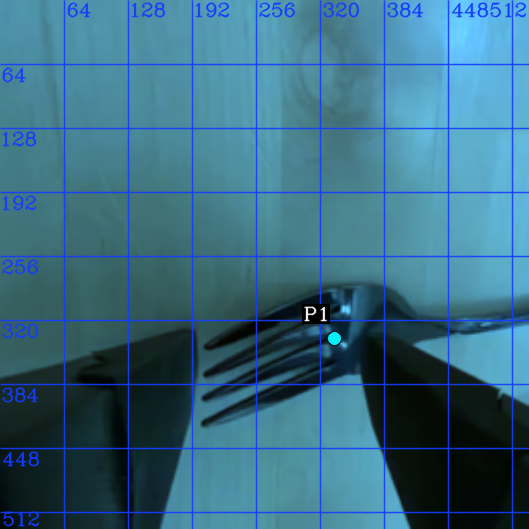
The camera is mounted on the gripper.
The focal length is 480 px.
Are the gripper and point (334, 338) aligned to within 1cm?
no

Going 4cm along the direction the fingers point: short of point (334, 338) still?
no

